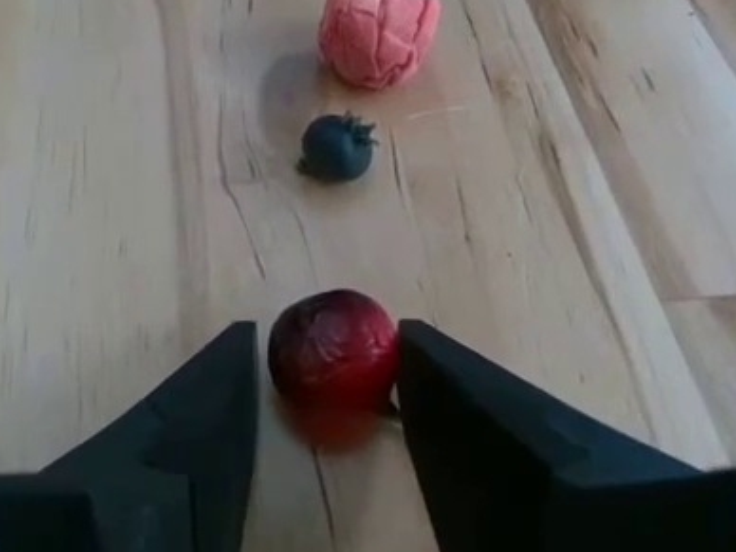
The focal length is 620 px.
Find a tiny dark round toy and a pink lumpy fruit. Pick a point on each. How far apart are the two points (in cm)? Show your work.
Tiny dark round toy: at (338, 145), depth ≈ 13.0 cm
Pink lumpy fruit: at (382, 12), depth ≈ 13.4 cm
Difference across the image ≈ 3.1 cm
Depth difference = 13.4 − 13.0 = 0.4 cm
Total distance = √(difference across the image² + depth difference²) = √(3.1² + 0.4²) = 3.1 cm
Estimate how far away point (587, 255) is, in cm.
12.9
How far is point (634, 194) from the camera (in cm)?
13.7
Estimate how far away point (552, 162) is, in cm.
14.1
